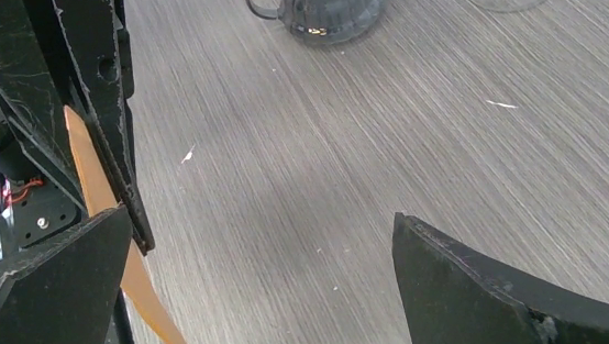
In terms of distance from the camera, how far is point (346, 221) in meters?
0.404

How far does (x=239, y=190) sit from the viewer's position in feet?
1.440

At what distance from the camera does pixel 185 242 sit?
425 millimetres

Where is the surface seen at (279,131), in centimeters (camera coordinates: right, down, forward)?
(-2.5, -4.0, 46.0)

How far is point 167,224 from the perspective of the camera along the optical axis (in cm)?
43.8

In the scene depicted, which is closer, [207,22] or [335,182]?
[335,182]

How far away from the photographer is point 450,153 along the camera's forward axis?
16.28 inches

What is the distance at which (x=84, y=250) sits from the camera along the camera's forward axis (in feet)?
0.363

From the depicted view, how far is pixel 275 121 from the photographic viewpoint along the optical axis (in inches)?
18.40

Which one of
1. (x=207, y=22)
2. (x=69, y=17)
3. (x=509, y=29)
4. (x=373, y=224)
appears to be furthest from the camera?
(x=207, y=22)

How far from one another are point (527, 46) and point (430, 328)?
0.401m

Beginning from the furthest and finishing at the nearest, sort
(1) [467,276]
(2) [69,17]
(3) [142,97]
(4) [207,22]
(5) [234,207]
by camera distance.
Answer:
1. (4) [207,22]
2. (3) [142,97]
3. (5) [234,207]
4. (2) [69,17]
5. (1) [467,276]

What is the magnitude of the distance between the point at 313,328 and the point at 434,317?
269 mm

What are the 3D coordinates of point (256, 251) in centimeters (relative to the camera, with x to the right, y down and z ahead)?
(-4.2, 6.8, 40.7)

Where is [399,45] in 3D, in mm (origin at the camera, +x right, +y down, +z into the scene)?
(93, -126, 478)

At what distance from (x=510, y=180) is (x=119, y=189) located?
12.33 inches

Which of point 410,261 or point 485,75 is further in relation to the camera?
point 485,75

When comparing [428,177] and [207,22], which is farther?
[207,22]

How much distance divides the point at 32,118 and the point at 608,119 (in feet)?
1.363

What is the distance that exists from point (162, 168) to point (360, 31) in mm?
242

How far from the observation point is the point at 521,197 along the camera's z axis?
384 mm

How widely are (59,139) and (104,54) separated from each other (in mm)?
36

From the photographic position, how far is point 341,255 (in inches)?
15.38
